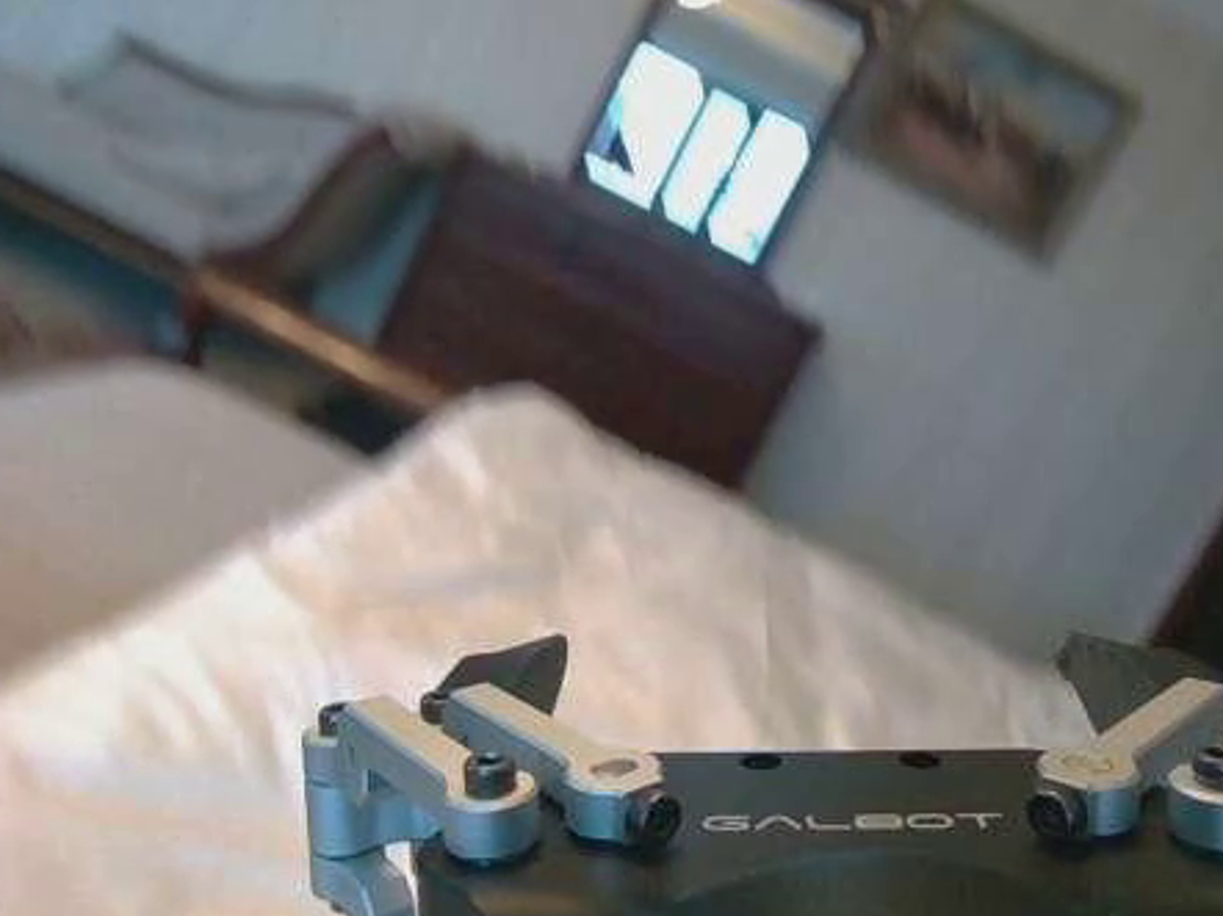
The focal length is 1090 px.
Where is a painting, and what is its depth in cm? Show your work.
Location: (991, 123)
Endpoints: (889, 62), (1092, 181)
Apparent span = √((1092 − 889)² + (181 − 62)²) = 235 px
Actual span ≈ 76.6 cm
Distance = focal length × actual span / apparent span = 1090 × 76.6 / 235 = 355.3 cm
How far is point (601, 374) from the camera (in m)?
3.116
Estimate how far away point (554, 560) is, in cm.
113.9
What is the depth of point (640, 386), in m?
3.127
